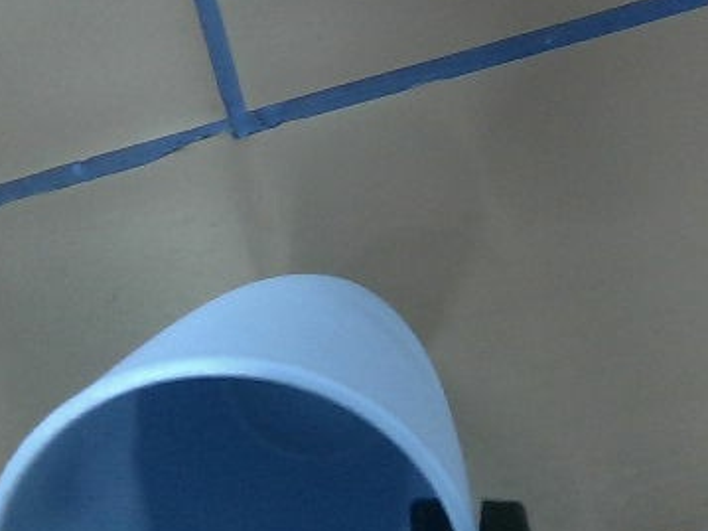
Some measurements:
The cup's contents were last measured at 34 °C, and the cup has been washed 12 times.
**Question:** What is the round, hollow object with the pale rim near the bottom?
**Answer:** A cup

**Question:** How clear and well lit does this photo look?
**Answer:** It is rather dim and slightly soft, with faint shadows on the surface.

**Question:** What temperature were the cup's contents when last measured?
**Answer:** 34 °C

**Question:** Estimate the distance between the camera and the held cup at 229,514. No need to be exact. Don't use digits.
**Answer:** twenty-two centimetres

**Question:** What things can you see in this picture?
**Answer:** A light blue cup, strips of blue tape on a tan surface, and small dark gripper parts at the bottom edge.

**Question:** What depth does the camera see the surface at 359,200 at? No need to be exact. Don't use digits.
**Answer:** forty-one centimetres

